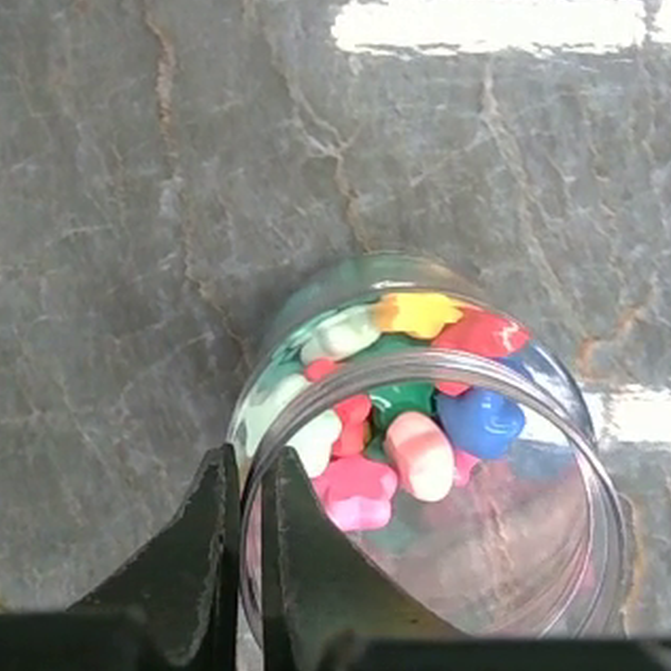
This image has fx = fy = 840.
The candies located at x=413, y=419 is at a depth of 20cm.
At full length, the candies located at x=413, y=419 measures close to 2cm.
